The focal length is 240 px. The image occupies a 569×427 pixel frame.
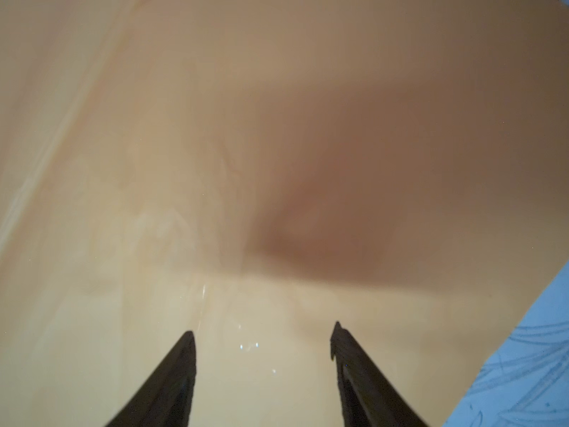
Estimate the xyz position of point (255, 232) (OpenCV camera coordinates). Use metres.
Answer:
(-0.018, 0.010, 0.140)

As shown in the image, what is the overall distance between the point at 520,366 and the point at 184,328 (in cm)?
18.8

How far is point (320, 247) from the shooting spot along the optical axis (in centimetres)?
14.0

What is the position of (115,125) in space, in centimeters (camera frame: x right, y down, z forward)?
(-10.3, -5.0, 13.7)

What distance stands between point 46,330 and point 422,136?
0.840 feet

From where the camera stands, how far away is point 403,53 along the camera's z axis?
13.2 centimetres

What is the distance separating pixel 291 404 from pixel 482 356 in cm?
10.9

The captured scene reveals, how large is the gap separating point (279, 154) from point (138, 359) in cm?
14.9

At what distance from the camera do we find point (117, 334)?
0.15m

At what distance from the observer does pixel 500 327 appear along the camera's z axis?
0.464 ft

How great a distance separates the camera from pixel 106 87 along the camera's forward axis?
0.444 ft

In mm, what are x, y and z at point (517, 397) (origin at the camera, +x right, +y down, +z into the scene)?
(125, 93, 144)

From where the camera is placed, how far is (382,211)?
0.453ft

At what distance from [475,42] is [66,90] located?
0.23 meters

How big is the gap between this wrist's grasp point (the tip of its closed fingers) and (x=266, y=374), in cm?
6.6

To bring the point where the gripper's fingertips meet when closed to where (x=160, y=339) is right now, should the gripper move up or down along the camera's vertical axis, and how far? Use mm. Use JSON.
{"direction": "down", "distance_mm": 25}

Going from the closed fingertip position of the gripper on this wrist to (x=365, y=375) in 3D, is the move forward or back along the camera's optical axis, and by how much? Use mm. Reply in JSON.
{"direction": "back", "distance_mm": 22}

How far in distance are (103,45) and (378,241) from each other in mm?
195

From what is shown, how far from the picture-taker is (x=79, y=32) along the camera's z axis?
134mm

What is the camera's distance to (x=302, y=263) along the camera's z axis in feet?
0.46

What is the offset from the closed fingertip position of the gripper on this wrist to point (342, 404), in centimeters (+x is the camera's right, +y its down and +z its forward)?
(3.0, 1.6, -0.5)

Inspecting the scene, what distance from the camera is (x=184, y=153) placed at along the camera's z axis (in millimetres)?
137
